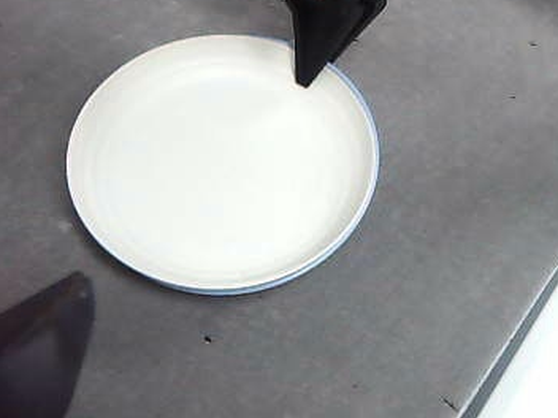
Q1. which way to nudge the arm for the white plate seen at (221, 174), left or right
Tell me briefly.
A1. Going by the photo, left.

Q2. How far ahead of your fingertips is the white plate seen at (221, 174), counting only the way the gripper faces in millimetres? Answer in a sentence.
A2. That'd be 386mm.

